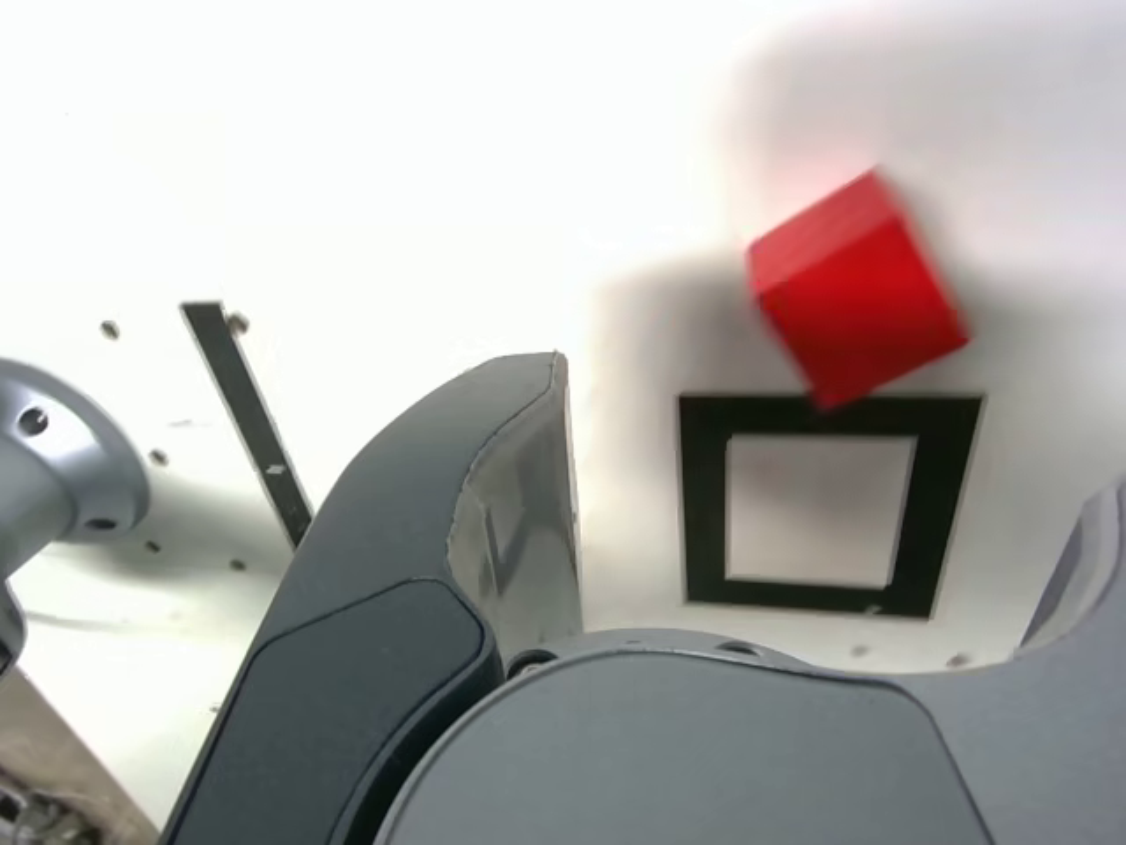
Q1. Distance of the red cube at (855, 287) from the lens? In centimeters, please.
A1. It's 16.6 cm away.

